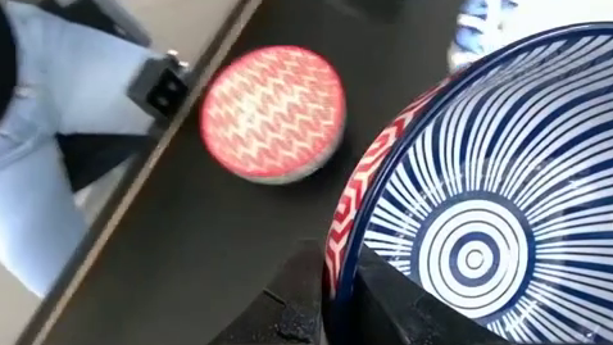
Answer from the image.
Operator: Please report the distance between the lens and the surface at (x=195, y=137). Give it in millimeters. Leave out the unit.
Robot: 418
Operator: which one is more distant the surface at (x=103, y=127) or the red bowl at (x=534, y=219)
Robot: surface at (x=103, y=127)
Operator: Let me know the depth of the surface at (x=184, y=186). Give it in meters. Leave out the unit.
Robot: 0.397
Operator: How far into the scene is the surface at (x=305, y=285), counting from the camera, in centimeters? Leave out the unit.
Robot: 7.7
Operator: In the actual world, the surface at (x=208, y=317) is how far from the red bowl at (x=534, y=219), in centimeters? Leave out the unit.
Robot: 27.3
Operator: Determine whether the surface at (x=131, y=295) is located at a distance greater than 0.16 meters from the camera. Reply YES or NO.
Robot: YES
